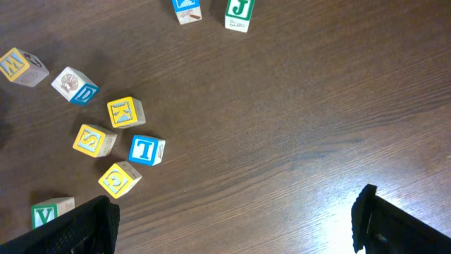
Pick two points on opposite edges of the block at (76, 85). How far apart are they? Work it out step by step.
Real size ≈ 3.4 cm
Edge pixels: (65, 97), (85, 76)
Size in pixels = √((85 − 65)² + (97 − 76)²) = 29 px
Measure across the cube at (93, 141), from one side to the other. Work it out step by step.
Real size ≈ 3.4 cm
Edge pixels: (89, 154), (100, 127)
Size in pixels = √((100 − 89)² + (154 − 127)²) = 29 px
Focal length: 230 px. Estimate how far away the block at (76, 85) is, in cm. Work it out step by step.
Depth = focal length × real size ÷ size in pixels = 230 × 3.4 ÷ 29 = 27.0 cm
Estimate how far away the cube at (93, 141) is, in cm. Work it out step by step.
Depth = focal length × real size ÷ size in pixels = 230 × 3.4 ÷ 29 = 27.0 cm
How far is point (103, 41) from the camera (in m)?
0.302
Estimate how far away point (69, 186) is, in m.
0.292
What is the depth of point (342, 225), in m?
0.288
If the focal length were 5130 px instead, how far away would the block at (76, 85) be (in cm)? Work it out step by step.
Depth = focal length × real size ÷ size in pixels = 5130 × 3.4 ÷ 29 = 601.4 cm
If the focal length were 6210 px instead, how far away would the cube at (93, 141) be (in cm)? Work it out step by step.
Depth = focal length × real size ÷ size in pixels = 6210 × 3.4 ÷ 29 = 728.1 cm
